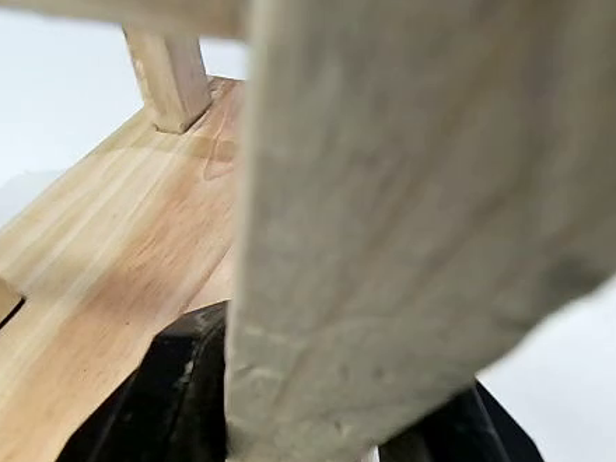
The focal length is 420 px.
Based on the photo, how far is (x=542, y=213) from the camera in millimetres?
39

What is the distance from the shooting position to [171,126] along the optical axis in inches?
9.42

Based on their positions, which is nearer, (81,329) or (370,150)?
(370,150)

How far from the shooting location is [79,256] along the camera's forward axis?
0.166 metres

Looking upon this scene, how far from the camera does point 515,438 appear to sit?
58 mm

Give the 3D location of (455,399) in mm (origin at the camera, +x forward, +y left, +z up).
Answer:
(60, -22, -25)

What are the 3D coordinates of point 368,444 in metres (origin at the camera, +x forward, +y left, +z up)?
(0.064, -0.010, -0.034)

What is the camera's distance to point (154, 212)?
186 mm

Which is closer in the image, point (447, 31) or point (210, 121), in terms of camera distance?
point (447, 31)

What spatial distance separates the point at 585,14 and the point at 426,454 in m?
0.051

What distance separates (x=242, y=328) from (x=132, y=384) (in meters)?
0.022

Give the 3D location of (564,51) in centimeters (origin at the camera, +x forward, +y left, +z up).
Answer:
(3.2, -1.9, 1.3)

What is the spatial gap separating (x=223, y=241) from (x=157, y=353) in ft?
0.368

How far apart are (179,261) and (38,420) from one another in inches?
2.74

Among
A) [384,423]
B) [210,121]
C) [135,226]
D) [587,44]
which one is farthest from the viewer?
[210,121]

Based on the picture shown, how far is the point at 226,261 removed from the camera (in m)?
0.168

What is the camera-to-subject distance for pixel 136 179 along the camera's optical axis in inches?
7.93

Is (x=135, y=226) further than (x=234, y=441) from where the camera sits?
Yes

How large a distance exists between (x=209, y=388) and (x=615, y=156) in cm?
5.9

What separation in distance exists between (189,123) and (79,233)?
0.310ft

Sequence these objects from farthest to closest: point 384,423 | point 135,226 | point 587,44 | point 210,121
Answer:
point 210,121 > point 135,226 > point 384,423 > point 587,44

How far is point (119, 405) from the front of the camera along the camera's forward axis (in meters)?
0.058

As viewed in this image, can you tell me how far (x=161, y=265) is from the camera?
164mm
